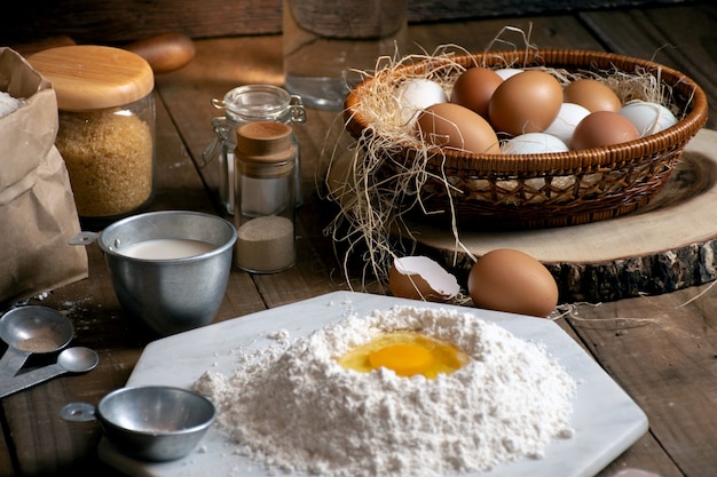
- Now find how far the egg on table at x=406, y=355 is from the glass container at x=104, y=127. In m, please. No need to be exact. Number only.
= 0.33
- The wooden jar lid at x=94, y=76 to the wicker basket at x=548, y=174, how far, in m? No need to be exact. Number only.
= 0.35
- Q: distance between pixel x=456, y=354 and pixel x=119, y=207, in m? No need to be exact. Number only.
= 0.34
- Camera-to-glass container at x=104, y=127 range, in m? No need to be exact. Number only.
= 1.27
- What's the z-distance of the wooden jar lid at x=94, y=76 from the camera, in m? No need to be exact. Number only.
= 1.28
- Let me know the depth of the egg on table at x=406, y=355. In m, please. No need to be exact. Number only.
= 1.08
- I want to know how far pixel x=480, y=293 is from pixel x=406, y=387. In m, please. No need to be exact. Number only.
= 0.16
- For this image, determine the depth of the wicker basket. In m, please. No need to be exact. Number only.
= 1.19
